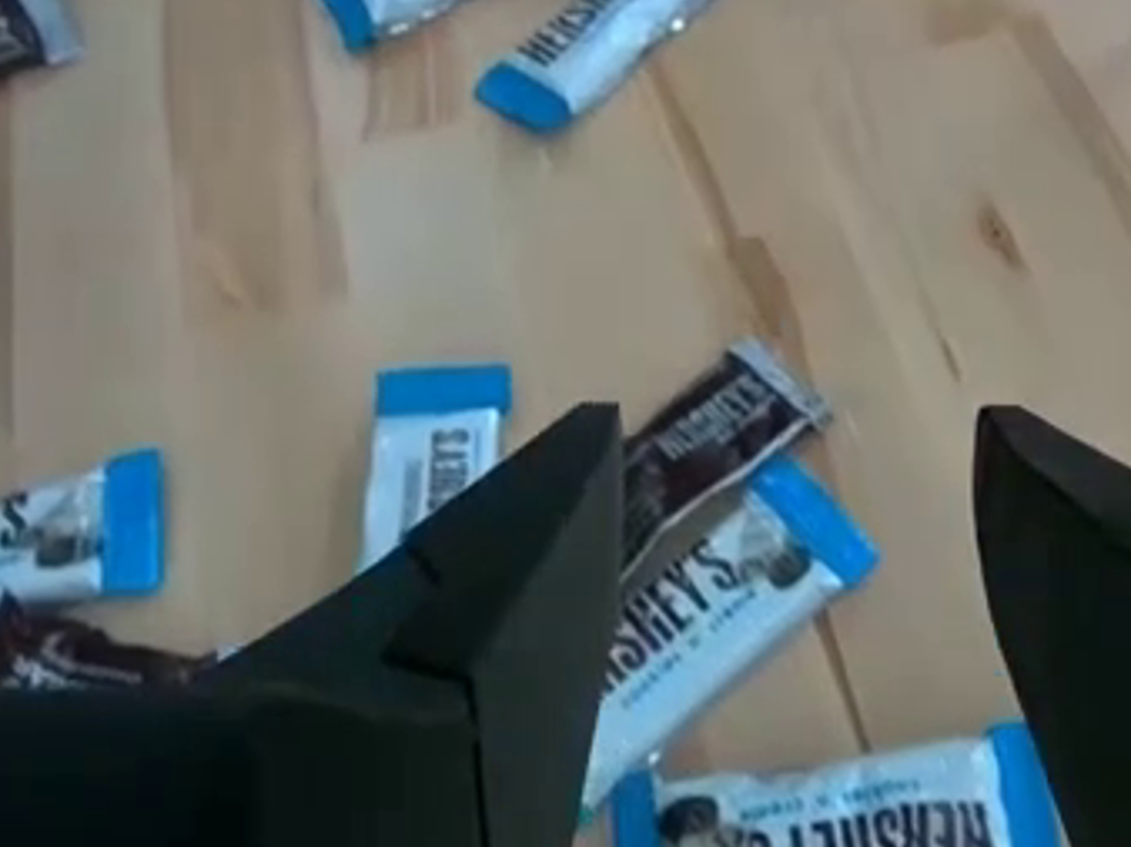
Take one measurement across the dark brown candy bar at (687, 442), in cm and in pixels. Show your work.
Actual size ≈ 2.5 cm
Endpoints: (660, 409), (723, 487)
Size in pixels = √((723 − 660)² + (487 − 409)²) = 100 px
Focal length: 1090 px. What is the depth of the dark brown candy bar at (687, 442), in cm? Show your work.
Depth = focal length × actual size ÷ size in pixels = 1090 × 2.5 ÷ 100 = 27.2 cm
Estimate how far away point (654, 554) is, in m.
0.245
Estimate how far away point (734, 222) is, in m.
0.300
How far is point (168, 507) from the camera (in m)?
0.259
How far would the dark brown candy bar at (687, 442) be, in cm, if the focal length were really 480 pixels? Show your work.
Depth = focal length × actual size ÷ size in pixels = 480 × 2.5 ÷ 100 = 12.0 cm
